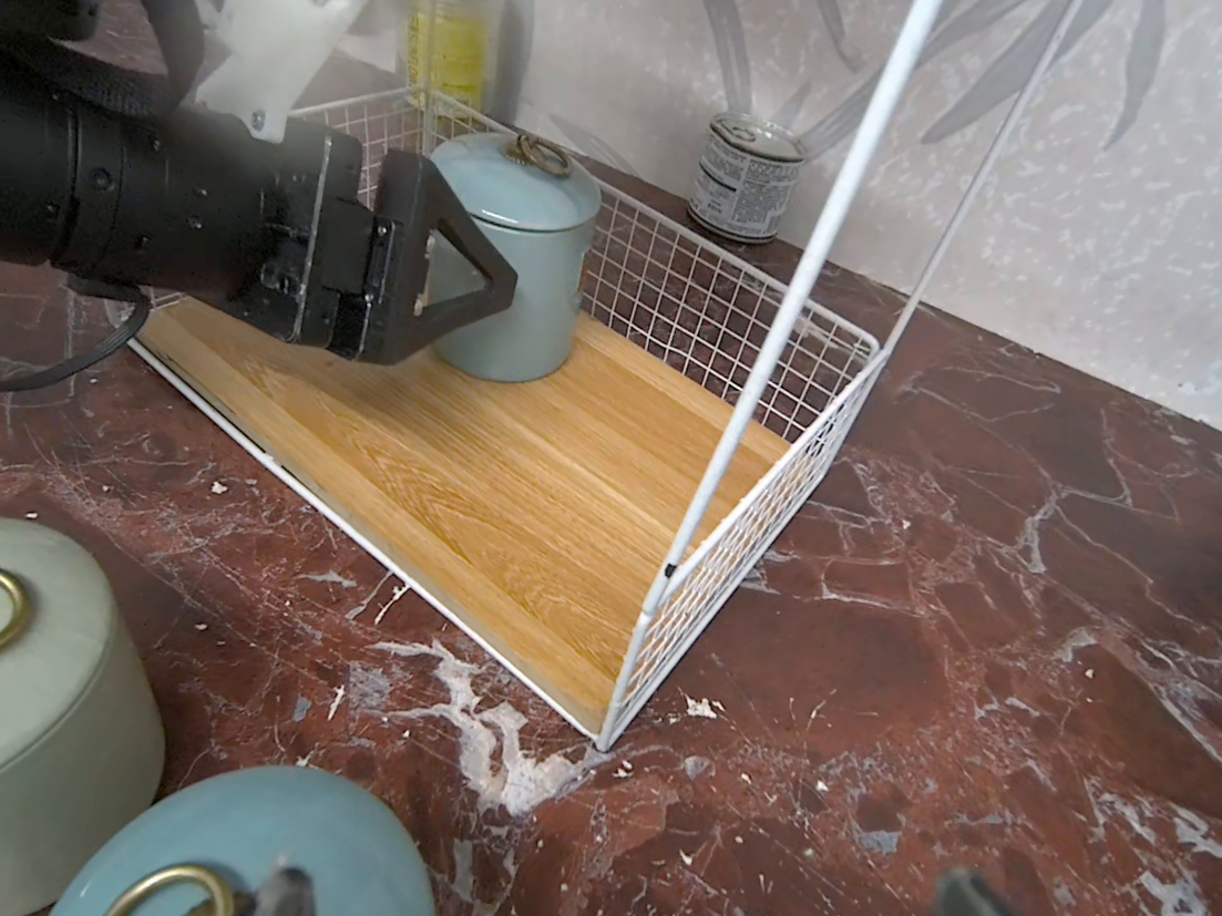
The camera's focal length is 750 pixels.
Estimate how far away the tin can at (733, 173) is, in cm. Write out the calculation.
True size ≈ 7.0 cm
Opposite edges: (701, 161), (790, 196)
Apparent size = √((790 − 701)² + (196 − 161)²) = 96 px
Distance = focal length × true size ÷ apparent size = 750 × 7.0 ÷ 96 = 54.7 cm
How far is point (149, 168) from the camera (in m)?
0.215
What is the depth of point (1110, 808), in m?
0.304
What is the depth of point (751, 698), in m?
0.304
